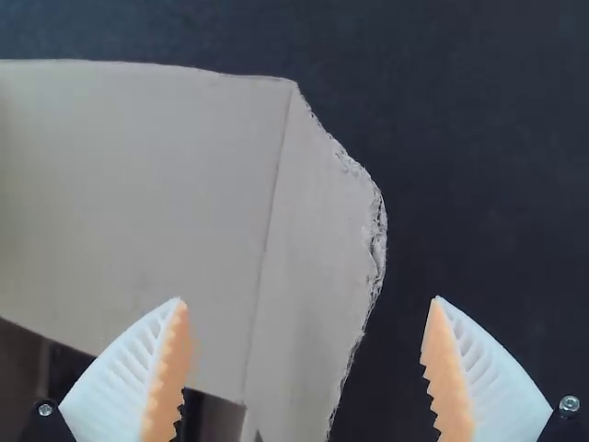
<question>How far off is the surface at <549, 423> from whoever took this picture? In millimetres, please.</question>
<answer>Maybe 85 millimetres.</answer>
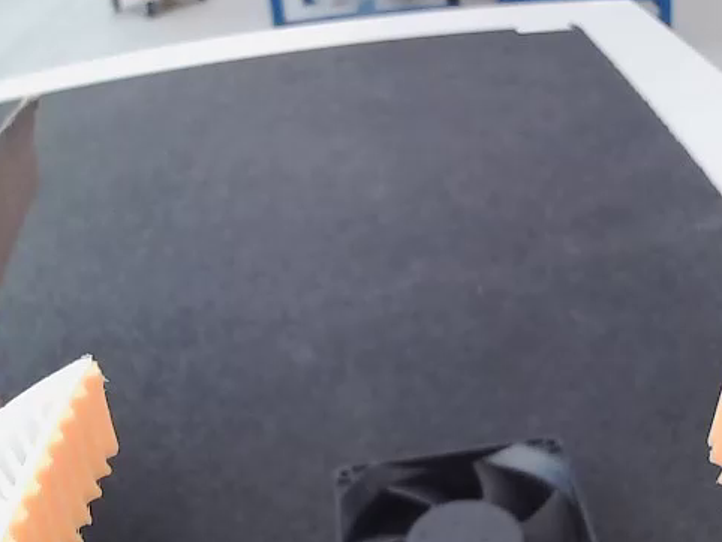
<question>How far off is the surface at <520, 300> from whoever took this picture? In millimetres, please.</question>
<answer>Maybe 458 millimetres.</answer>
